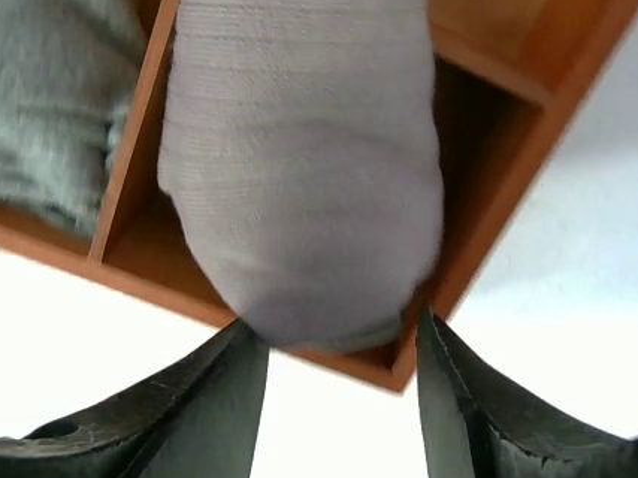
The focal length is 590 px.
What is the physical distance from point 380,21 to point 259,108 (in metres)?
0.029

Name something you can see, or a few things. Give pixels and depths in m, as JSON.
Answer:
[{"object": "orange divided tray", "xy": [23, 238], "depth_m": 0.154}]

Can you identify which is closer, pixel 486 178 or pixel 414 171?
pixel 414 171

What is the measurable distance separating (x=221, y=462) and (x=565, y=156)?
13.9 cm

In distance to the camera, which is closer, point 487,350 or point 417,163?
point 417,163

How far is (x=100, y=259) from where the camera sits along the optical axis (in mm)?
155

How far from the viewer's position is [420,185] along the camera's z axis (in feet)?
0.415

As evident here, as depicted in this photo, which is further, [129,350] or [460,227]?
[129,350]

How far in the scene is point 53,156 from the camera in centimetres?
14.5

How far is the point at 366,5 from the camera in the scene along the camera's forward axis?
11.1cm

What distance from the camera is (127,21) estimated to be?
6.01 inches

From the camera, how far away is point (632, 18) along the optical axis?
120 millimetres

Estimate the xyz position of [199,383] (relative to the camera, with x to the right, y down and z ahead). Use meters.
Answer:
(-0.019, 0.023, 0.096)

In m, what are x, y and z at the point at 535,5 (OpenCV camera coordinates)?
(0.061, -0.066, 0.162)

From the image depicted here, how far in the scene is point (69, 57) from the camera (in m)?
0.140

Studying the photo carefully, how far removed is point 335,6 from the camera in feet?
0.365

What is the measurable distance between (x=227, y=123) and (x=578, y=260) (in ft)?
0.442

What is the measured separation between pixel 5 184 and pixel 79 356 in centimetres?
9.3
